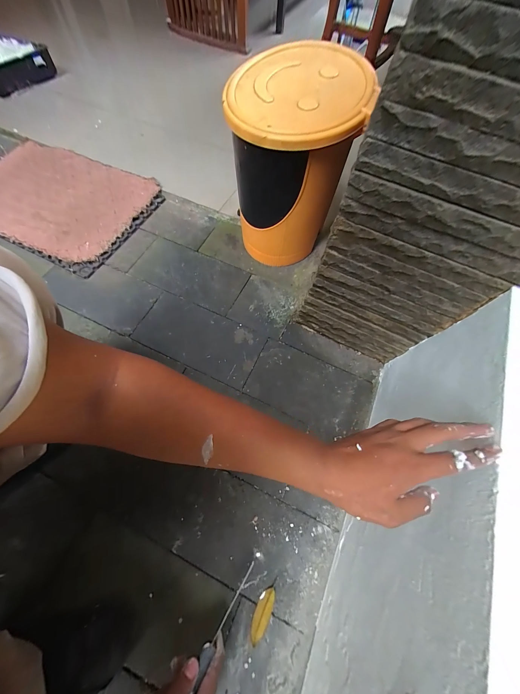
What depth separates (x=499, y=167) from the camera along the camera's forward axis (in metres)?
0.236

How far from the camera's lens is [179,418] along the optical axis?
9.31 inches

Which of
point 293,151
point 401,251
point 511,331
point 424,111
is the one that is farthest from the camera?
point 293,151

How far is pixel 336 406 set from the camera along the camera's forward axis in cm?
55.7

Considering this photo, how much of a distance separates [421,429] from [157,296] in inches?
24.46

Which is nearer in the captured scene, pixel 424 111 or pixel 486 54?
pixel 486 54

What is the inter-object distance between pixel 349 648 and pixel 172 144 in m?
1.377

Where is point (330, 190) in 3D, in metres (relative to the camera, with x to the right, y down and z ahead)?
(0.149, -0.328, 0.529)

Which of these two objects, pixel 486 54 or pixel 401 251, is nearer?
pixel 486 54

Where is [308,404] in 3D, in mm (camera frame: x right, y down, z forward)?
(108, 127, 559)

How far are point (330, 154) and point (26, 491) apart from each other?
2.697ft

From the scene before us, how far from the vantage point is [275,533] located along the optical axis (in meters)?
0.464

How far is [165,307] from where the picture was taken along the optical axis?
0.643m

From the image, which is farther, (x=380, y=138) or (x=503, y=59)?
(x=380, y=138)

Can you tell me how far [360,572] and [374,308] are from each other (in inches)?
16.39

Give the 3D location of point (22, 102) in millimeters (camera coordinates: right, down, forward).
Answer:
(-854, -877, 906)

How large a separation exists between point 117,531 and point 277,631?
322 millimetres

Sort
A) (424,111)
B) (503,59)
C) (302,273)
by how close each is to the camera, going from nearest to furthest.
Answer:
(503,59) → (424,111) → (302,273)

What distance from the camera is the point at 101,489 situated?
0.493 meters

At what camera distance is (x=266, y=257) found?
683mm

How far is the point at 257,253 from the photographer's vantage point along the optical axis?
2.243ft

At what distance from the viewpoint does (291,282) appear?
0.690 metres

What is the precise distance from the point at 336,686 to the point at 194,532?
0.273 metres
